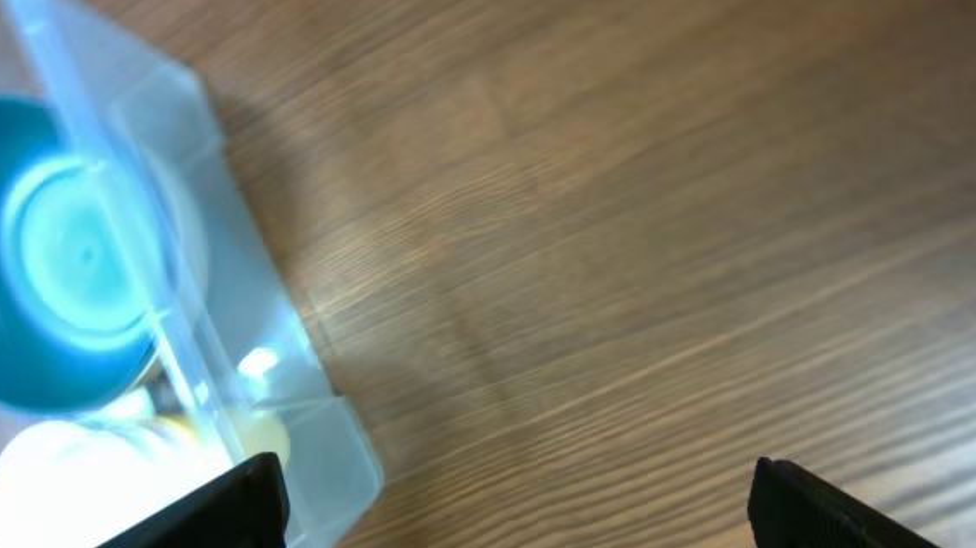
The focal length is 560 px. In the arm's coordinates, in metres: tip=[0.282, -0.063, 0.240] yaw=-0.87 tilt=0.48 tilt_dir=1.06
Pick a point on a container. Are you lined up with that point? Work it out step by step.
Container: at (128, 320)
Where the gripper would land: (608, 345)
Error right in the picture ≈ -0.334 m
Error up in the picture ≈ 0.010 m
Picture right, in the arm's axes = (cos(yaw), sin(yaw)) = (cos(-0.87), sin(-0.87)) = (0.645, -0.764)
Picture up, in the arm's axes = (-sin(yaw), cos(yaw)) = (0.764, 0.645)
Move = error right × picture right + error up × picture up = -0.334 × (0.645, -0.764) + 0.010 × (0.764, 0.645) = (-0.208, 0.262) m
Goal = tip + move = (0.282, -0.063) + (-0.208, 0.262) = (0.074, 0.199) m
Distance to move = √((-0.208)² + 0.262²) = 0.335 m
Lined up (within 0.02 m)? 0.335 ≥ 0.02, so no
